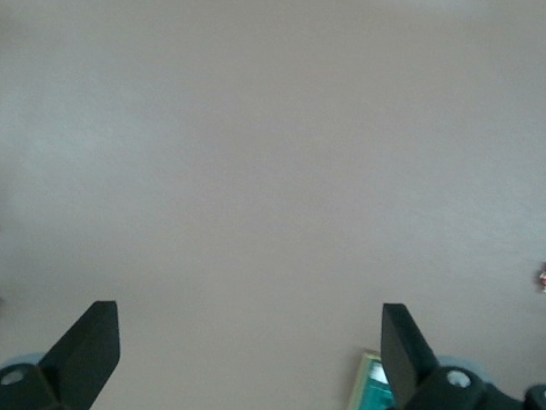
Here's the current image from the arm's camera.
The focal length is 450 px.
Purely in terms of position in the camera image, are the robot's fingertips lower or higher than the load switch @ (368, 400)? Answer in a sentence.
The robot's fingertips are higher in the camera image.
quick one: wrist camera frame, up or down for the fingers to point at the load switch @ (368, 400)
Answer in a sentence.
In the wrist camera frame, the gripper points at the load switch @ (368, 400) by going down.
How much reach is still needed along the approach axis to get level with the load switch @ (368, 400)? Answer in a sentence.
To be level with the load switch @ (368, 400), the gripper must still advance 28.3 cm.
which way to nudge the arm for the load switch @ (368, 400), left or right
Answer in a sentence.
Aligning the TCP with the load switch @ (368, 400) requires a shift to the right.
